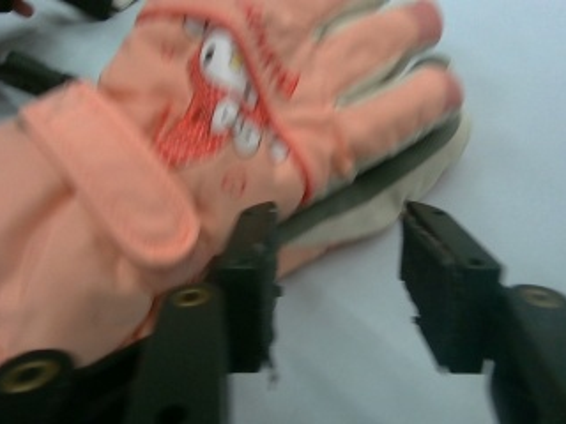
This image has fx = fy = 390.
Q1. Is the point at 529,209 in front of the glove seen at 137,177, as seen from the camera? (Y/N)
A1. N

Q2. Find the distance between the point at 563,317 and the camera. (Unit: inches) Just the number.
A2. 2.3

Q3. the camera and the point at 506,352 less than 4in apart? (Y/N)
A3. Y

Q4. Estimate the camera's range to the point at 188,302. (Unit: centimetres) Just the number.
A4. 6.7

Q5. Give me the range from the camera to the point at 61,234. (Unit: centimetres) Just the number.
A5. 9.9

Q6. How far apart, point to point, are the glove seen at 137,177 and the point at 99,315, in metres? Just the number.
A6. 0.035

